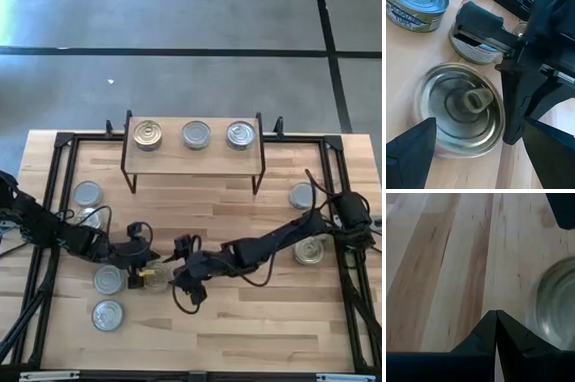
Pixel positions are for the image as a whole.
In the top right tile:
[request] aligned with the tin located at (461, 107) within 3 cm? True or false?
[reply] true
[request] Give me the depth of the tin located at (461, 107). In cm, please.
[reply] The photo places the tin located at (461, 107) at a depth of 16.0 cm.
